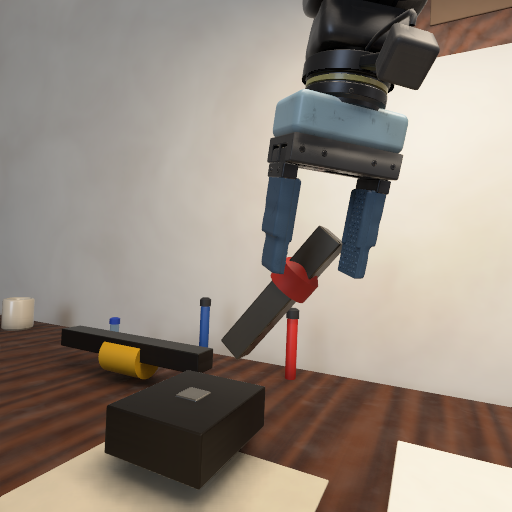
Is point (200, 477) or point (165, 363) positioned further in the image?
point (165, 363)

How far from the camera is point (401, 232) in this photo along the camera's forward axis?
0.74 m

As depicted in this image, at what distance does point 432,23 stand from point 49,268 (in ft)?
4.41

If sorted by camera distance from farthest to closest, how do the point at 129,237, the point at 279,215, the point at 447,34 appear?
the point at 129,237, the point at 447,34, the point at 279,215

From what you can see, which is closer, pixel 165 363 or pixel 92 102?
pixel 165 363

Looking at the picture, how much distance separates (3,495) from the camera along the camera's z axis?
318 mm

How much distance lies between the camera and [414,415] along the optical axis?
0.54 meters

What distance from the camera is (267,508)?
0.32 meters

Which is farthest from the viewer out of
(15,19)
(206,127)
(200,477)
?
(15,19)

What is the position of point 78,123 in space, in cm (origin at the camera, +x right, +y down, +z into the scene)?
(-62.0, -46.2, 120.5)

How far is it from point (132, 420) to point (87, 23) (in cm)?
137.8

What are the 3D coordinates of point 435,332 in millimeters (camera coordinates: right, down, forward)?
(367, 156, 706)

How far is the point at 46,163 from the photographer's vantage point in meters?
1.28

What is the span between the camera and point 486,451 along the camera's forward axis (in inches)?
17.39

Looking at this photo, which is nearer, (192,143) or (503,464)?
(503,464)

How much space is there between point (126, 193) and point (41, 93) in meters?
0.61

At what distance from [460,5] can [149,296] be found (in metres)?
1.03

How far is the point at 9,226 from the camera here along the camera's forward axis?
1.36 metres

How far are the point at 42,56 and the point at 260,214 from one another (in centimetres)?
112.6

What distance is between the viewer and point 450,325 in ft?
2.28

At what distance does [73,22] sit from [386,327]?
1446mm

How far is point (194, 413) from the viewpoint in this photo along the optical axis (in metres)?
0.35

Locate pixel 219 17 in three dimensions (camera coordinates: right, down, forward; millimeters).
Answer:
(-102, -665, 962)
